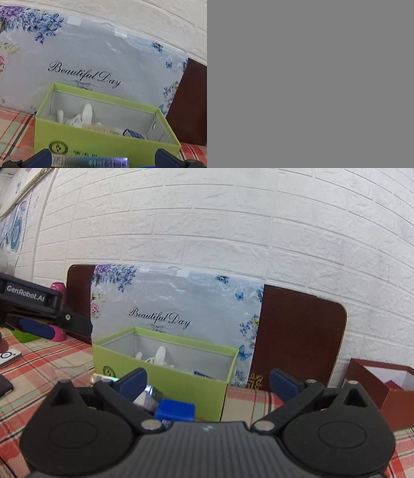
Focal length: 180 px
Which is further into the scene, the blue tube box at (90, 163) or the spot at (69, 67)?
the spot at (69, 67)
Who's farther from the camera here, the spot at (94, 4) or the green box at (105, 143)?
the spot at (94, 4)
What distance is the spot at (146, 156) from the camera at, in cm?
31.0 cm
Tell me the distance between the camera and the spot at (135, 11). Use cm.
39.6 cm
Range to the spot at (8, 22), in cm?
35.8 cm
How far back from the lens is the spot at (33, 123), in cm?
39.1 cm
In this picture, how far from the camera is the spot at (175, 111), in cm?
46.7 cm
